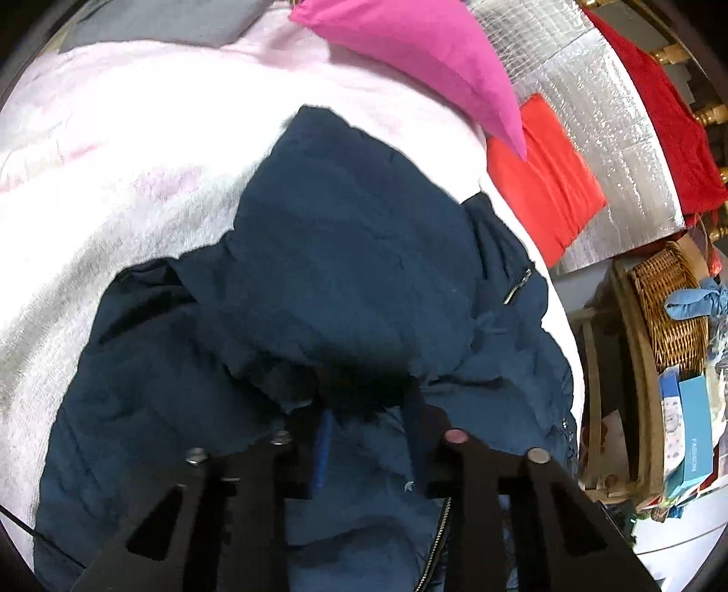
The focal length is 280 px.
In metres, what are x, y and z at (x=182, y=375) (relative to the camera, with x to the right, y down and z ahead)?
(-0.073, 0.025, 0.094)

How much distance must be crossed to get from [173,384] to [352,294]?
0.283ft

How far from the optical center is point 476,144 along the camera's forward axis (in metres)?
0.373

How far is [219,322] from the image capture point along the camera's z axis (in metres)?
0.105

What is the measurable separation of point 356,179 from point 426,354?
108 mm

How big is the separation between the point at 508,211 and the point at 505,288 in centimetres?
33.2

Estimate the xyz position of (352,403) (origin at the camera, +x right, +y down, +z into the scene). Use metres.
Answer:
(-0.005, 0.041, 0.121)

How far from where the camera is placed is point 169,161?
0.404ft

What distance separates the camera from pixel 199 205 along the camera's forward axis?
132 mm

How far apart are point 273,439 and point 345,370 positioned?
4.9 cm

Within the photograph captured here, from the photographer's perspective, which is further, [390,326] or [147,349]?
[390,326]

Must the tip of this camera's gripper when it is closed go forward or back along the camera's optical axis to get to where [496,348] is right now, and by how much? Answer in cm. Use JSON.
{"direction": "forward", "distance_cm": 3.8}

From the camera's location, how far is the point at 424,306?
0.140m

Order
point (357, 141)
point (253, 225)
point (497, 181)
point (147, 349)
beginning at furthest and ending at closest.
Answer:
point (497, 181) → point (357, 141) → point (253, 225) → point (147, 349)

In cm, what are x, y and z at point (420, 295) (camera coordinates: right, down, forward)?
(2.9, -0.9, 14.1)

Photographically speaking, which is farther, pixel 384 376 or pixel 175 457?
pixel 384 376

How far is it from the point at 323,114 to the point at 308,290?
152mm

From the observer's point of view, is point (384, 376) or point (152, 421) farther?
point (384, 376)

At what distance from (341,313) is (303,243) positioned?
1.41 inches

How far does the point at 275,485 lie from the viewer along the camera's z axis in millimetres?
57

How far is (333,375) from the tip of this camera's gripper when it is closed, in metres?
0.021

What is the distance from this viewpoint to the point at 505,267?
0.258m

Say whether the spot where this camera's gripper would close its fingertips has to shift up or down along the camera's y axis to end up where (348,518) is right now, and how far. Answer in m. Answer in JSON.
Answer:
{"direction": "down", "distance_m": 0.073}

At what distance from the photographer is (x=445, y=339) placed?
0.142 metres

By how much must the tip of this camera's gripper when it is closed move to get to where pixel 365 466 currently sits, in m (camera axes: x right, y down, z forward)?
(0.001, 0.047, 0.003)

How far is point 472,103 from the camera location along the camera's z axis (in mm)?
278

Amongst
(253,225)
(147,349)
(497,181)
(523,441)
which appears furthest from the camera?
(497,181)
